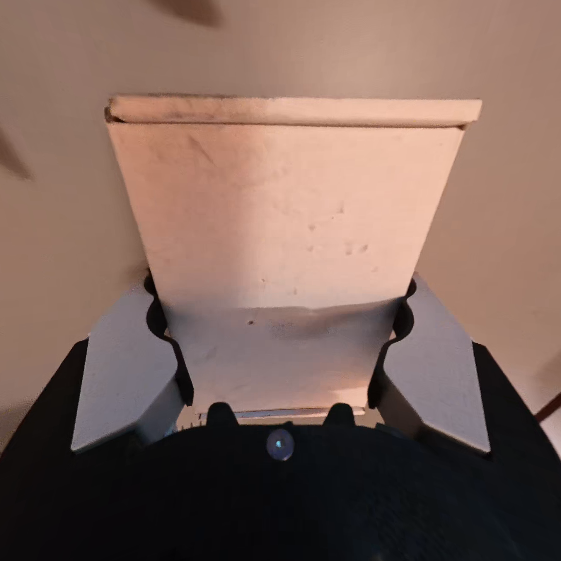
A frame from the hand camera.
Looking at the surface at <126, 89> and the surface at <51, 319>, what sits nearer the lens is the surface at <126, 89>.
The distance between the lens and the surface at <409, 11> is 9.4cm.
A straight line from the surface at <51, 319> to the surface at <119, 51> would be 16.9cm long.
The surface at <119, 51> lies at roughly 9.6cm from the camera.
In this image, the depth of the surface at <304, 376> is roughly 13.0cm.
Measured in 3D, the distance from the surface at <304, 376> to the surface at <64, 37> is 18.3cm.
